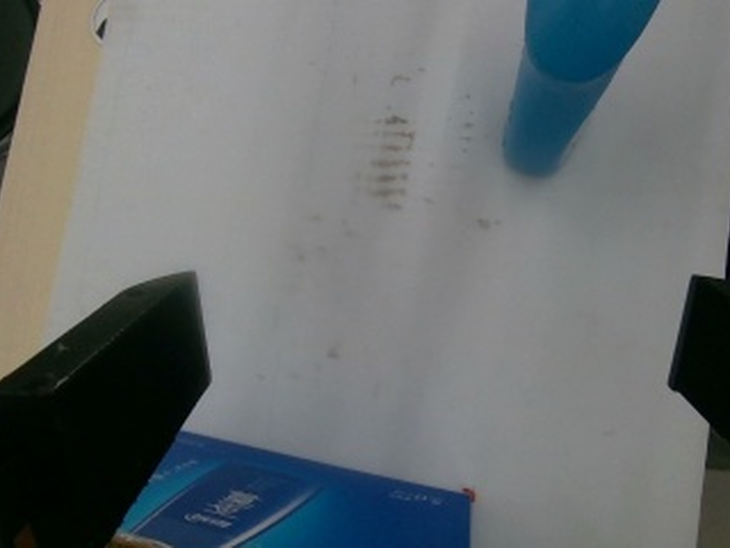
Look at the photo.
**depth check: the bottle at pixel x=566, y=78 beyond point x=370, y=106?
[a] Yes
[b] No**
b

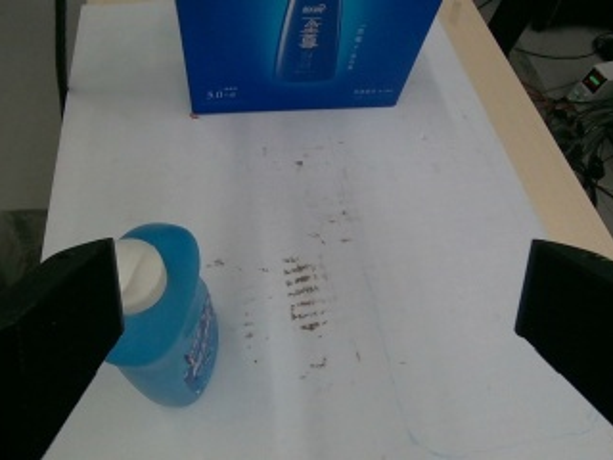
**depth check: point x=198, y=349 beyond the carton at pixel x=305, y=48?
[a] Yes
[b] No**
b

